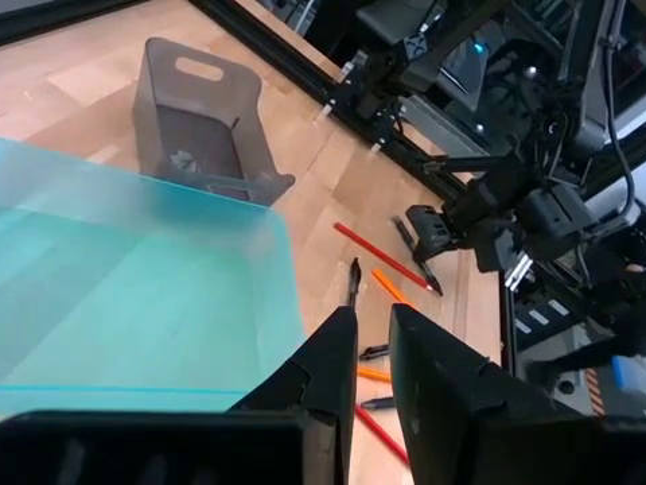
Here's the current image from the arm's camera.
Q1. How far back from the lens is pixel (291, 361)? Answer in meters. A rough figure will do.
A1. 0.07 meters

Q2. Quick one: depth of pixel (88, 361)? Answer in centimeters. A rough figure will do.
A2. 33 centimeters

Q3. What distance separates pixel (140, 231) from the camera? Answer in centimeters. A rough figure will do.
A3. 42 centimeters

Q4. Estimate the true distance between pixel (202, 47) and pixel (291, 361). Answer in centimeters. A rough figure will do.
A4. 68 centimeters

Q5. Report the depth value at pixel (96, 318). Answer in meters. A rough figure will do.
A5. 0.35 meters

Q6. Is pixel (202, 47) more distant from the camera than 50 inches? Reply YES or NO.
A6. NO

